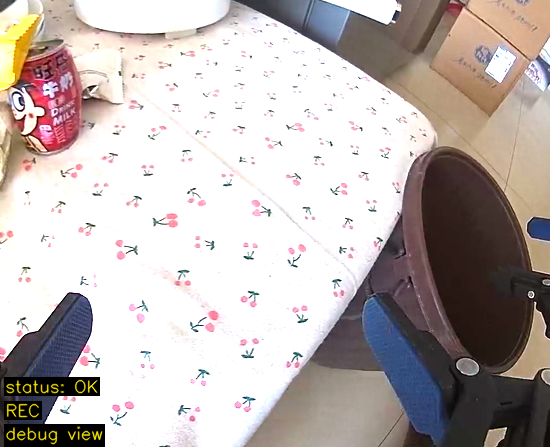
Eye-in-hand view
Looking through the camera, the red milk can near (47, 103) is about 0.187 metres away.
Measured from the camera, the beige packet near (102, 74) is 0.262 metres away.
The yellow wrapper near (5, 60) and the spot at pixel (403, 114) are 0.393 metres apart.
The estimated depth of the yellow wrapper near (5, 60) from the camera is 0.143 metres.
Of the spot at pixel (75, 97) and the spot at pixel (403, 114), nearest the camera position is the spot at pixel (75, 97).
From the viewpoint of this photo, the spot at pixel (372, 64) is 0.721 metres away.
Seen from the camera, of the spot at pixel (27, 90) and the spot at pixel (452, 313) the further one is the spot at pixel (452, 313).
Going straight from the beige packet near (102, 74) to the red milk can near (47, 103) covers 0.093 metres.
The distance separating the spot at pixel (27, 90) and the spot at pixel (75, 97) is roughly 0.040 metres.
